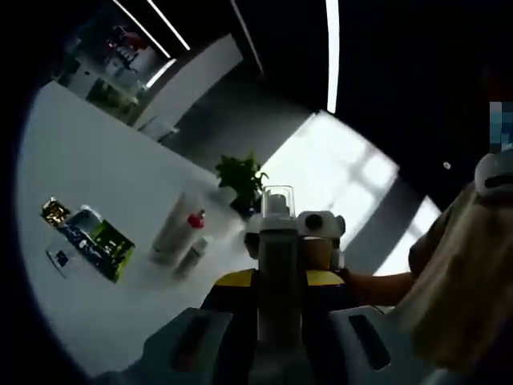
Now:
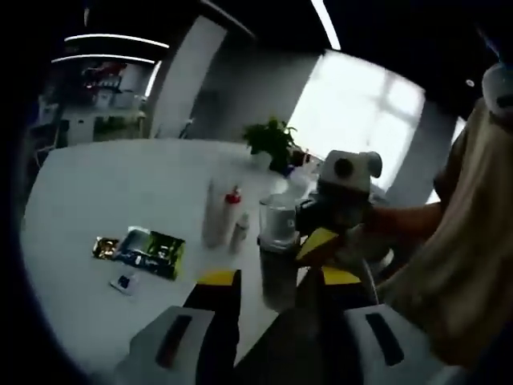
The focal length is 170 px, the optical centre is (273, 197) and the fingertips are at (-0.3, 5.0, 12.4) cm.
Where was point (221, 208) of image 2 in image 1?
[182, 227]
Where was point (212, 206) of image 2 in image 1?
[175, 220]
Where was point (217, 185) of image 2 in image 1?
[187, 201]
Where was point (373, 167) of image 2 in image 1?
[341, 227]
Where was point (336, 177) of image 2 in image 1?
[306, 228]
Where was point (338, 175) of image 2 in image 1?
[308, 227]
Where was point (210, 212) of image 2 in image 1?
[171, 225]
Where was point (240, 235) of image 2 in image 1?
[193, 260]
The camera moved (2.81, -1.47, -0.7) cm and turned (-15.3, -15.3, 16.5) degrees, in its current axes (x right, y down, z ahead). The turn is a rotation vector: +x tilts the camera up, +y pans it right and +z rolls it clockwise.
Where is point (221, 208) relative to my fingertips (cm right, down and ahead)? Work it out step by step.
Match in image 1: (182, 227)
Lens distortion: too large to triangulate
Depth by eye ≈ 36.3 cm
Right of the camera ≈ -11.4 cm
Down from the camera ≈ 2.6 cm
Offset = (right, down, depth) - fingertips = (-11.4, 2.6, 36.3) - (-0.3, 5.0, 12.4) = (-11.1, -2.4, 23.9) cm
Between the fingers? no
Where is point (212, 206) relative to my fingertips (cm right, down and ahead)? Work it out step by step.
Match in image 1: (175, 220)
Lens distortion: too large to triangulate
Depth by eye ≈ 33.0 cm
Right of the camera ≈ -12.3 cm
Down from the camera ≈ 1.9 cm
Offset = (right, down, depth) - fingertips = (-12.3, 1.9, 33.0) - (-0.3, 5.0, 12.4) = (-12.0, -3.1, 20.6) cm
Between the fingers? no
